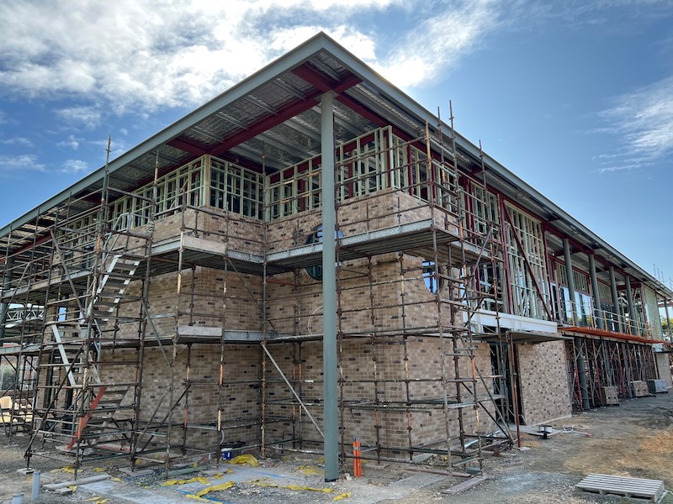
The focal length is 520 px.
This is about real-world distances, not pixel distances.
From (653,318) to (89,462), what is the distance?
39.5 meters

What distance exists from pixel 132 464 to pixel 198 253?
15.4 ft

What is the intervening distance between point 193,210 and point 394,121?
571cm

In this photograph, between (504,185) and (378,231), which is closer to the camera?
(378,231)

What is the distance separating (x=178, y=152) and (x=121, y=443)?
780cm

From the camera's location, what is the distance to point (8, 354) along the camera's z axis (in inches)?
746

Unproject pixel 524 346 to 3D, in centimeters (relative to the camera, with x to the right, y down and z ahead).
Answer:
(636, 320, 1744)

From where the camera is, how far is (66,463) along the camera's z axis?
38.2ft

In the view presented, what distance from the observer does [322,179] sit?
36.7 feet

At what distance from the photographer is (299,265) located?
13531 millimetres

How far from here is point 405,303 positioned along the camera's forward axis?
11.4 meters

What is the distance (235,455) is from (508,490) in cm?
652

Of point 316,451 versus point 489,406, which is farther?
point 489,406

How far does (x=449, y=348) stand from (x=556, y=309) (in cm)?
1125

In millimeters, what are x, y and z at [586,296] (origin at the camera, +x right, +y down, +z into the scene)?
(13850, 2491, 28547)

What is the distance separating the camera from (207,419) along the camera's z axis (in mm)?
12555

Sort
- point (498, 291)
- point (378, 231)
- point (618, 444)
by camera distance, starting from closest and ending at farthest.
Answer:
point (378, 231) → point (618, 444) → point (498, 291)

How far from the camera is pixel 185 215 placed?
1373 centimetres

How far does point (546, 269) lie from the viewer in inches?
797

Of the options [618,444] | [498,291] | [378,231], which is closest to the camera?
[378,231]

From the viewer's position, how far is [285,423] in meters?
13.3

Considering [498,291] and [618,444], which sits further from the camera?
[498,291]

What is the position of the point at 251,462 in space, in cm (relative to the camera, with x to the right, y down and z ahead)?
(-187, 466, 1140)
